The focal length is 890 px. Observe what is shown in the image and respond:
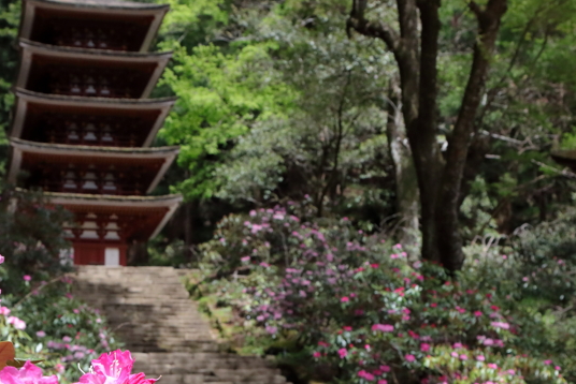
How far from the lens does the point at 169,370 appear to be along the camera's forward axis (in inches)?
496

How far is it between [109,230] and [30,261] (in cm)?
827

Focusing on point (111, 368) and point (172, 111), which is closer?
point (111, 368)

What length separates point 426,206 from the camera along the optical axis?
11462 millimetres

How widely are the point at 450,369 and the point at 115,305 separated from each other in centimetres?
930

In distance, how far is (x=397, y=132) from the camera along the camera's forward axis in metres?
19.0

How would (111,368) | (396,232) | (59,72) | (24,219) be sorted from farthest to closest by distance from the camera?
(59,72) → (396,232) → (24,219) → (111,368)

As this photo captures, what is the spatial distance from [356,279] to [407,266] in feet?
2.46

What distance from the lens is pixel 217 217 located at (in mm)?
26184

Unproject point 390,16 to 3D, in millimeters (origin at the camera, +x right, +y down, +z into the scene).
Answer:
(2063, -3538, 18329)

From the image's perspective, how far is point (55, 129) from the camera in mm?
20958

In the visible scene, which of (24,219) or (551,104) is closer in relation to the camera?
(24,219)

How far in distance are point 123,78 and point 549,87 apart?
390 inches

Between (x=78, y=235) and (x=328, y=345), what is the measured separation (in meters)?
12.0

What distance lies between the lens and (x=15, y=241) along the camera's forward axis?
13.2 meters

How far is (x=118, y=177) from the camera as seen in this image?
831 inches

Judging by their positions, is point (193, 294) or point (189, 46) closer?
point (193, 294)

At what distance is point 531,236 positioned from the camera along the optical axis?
1644cm

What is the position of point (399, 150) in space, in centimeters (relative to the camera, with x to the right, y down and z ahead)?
(234, -87, 1901)

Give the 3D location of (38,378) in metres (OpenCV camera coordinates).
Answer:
(-0.25, 0.19, 0.88)

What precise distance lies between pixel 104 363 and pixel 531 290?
45.7 ft

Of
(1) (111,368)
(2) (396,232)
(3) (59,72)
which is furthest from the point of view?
(3) (59,72)

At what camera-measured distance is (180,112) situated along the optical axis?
2284cm
